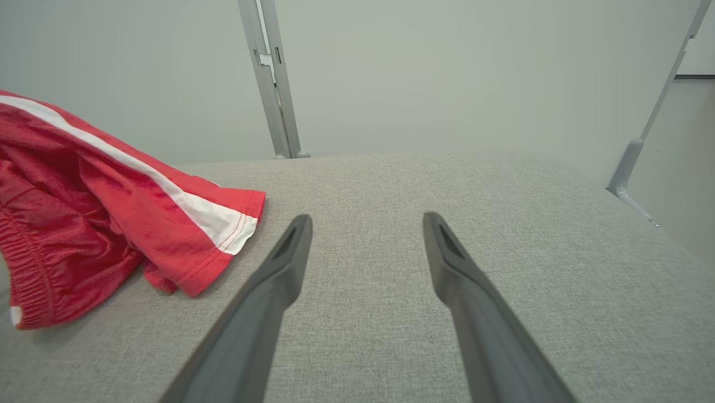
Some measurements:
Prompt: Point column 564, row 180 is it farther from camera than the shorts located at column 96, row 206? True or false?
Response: true

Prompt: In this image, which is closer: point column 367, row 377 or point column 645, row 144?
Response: point column 367, row 377

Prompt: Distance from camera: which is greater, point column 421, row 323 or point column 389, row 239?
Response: point column 389, row 239

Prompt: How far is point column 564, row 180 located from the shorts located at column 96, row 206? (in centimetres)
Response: 49.0 cm

